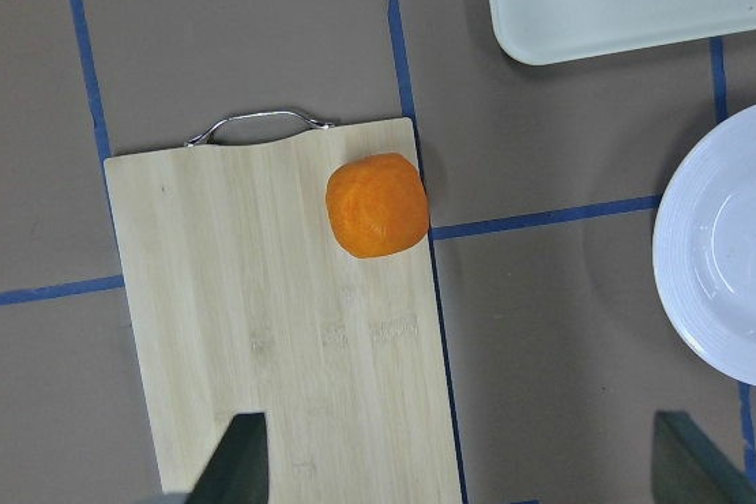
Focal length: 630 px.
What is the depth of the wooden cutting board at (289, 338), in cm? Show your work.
Actual size ≈ 23.9 cm
Opposite edges: (140, 359), (438, 319)
Apparent size = sqrt((438 - 140)^2 + (359 - 319)^2) = 301 px
Distance from the camera = focal length * actual size / apparent size = 630 * 23.9 / 301 = 50.0 cm
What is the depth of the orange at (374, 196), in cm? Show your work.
Actual size ≈ 6.6 cm
Opposite edges: (365, 158), (389, 253)
Apparent size = sqrt((389 - 365)^2 + (253 - 158)^2) = 98 px
Distance from the camera = focal length * actual size / apparent size = 630 * 6.6 / 98 = 42.4 cm
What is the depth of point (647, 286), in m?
0.505
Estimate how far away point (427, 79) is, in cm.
48.7
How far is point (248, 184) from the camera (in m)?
0.486
